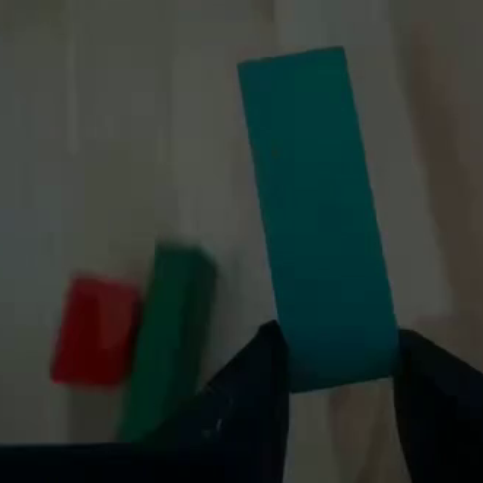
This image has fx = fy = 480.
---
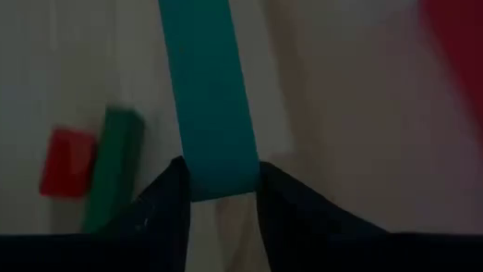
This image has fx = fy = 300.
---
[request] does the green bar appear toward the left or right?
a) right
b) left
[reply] b)
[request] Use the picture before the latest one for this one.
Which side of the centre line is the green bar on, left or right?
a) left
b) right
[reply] a)
